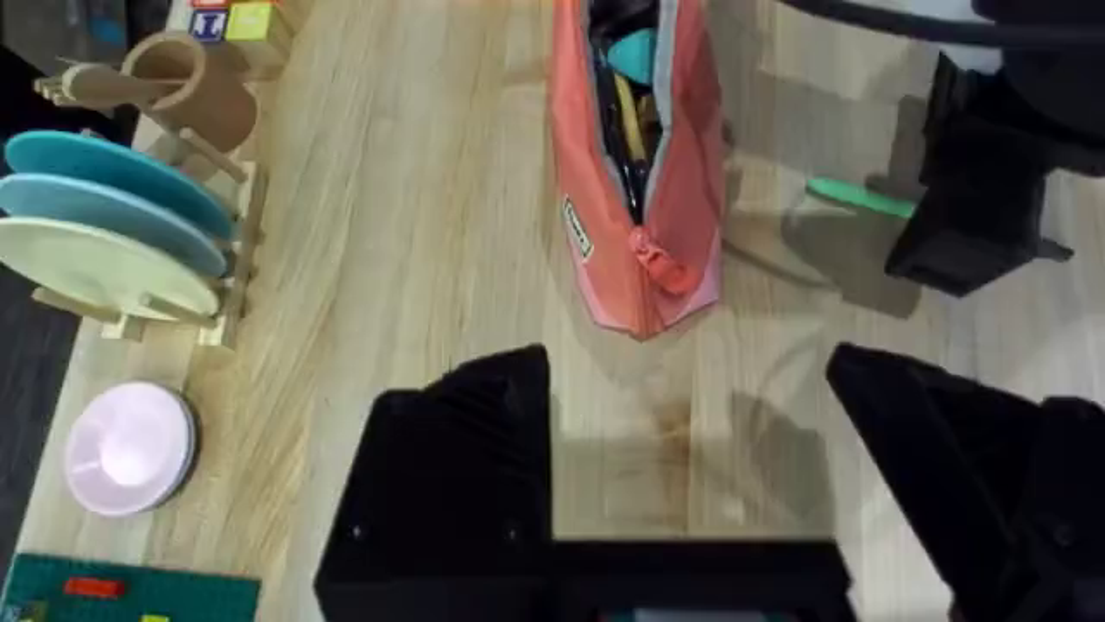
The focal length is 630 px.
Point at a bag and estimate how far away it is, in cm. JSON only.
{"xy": [643, 204], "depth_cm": 31.5}
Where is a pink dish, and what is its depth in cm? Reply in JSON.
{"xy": [132, 434], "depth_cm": 38.9}
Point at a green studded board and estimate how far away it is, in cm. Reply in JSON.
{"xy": [185, 596], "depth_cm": 36.7}
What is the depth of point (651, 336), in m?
0.37
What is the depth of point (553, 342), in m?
0.38
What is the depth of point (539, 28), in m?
0.44
